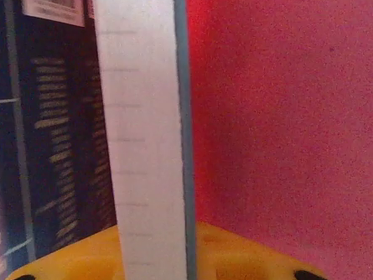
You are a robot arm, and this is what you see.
Prompt: distance camera the thin blue-covered notebook at (139, 108)
I need it in centimeters.
Response: It's roughly 4.5 cm from the lens.

Prompt: What depth does the camera see point (128, 97) at, in centimeters?
Response: Roughly 4.5 cm.

Prompt: Point (129, 173) further away than point (211, 226)?
Response: No

Prompt: What is the distance between point (126, 94) and the thin blue-covered notebook at (139, 108), measured point to point, in centimeters?
Response: Around 0.3 cm, point to point.

Prompt: Compute the depth of point (245, 273) in camera coordinates. I need it in centimeters.
Response: It's roughly 7.5 cm from the lens.

Prompt: how far away is point (118, 103) from the camera in this shot
I need it in centimeters.
Response: About 4.5 cm.

Prompt: Point (101, 268) — depth, in centimeters?
Response: Estimated at 7.1 cm.

Prompt: Any idea how far point (118, 103) is from point (101, 268), in centimeters?
Response: It comes to 4.2 cm.

